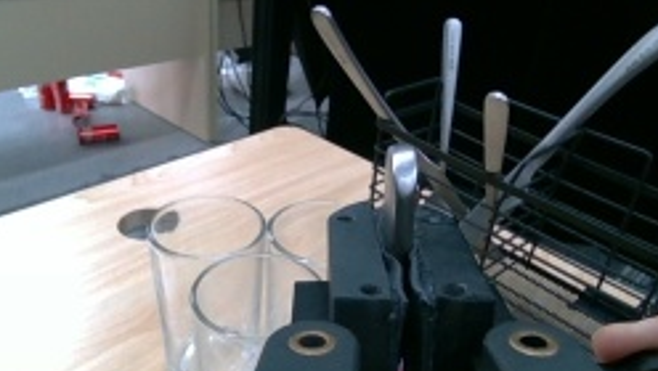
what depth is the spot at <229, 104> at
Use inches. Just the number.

93.0

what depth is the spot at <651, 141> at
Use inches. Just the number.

42.9

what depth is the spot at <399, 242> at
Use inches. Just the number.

3.7

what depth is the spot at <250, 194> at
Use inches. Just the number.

21.9

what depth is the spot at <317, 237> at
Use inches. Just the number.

13.6

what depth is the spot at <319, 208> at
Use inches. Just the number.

13.5

